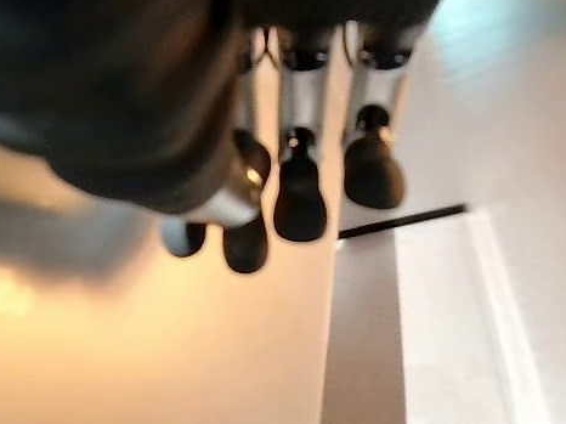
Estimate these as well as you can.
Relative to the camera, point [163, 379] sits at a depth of 14 centimeters.
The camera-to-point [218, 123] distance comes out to 6 centimeters.
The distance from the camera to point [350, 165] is 15 centimeters.
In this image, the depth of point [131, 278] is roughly 14 centimeters.
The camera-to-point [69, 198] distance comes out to 12 centimeters.
